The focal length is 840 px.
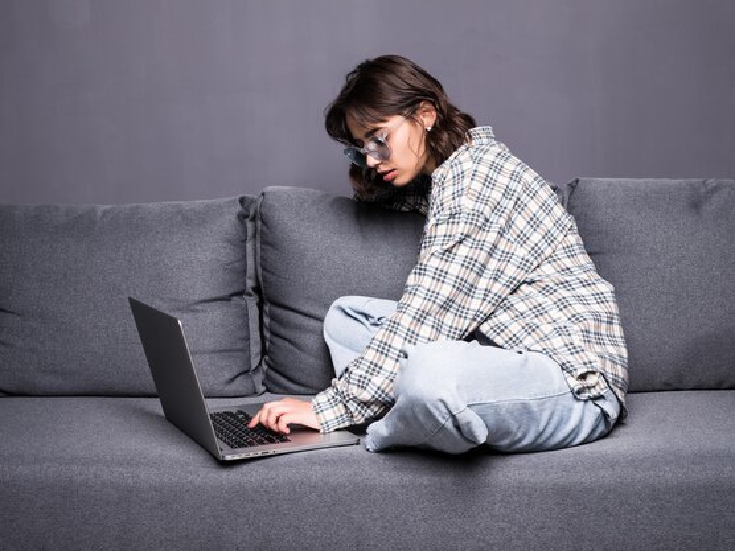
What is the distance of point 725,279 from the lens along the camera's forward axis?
191 centimetres

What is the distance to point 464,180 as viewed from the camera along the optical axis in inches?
62.7

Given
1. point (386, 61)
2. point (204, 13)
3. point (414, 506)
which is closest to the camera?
point (414, 506)

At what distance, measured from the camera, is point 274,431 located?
1528 millimetres

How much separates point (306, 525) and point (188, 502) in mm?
202

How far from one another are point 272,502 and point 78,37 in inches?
63.4

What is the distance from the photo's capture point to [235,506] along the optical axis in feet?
4.58

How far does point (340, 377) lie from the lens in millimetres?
1642

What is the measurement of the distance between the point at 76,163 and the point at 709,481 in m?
1.88

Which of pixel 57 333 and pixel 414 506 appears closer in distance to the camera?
pixel 414 506

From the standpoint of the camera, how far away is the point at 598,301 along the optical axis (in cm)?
163

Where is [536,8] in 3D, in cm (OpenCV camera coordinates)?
(47, -75, 237)

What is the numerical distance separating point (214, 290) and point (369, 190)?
1.42 feet

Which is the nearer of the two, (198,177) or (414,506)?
(414,506)

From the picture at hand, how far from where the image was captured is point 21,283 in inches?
76.1

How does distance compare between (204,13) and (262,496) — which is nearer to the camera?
(262,496)

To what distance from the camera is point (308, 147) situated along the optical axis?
2.43 metres

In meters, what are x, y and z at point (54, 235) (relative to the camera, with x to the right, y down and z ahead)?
(-0.74, -0.09, 1.97)

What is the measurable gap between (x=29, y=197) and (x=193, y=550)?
1447 millimetres

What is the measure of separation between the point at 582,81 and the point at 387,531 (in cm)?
151

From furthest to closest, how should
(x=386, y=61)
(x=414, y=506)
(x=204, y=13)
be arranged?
1. (x=204, y=13)
2. (x=386, y=61)
3. (x=414, y=506)

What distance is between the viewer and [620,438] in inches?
60.4

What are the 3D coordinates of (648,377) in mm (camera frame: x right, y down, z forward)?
(630, 228, 1890)
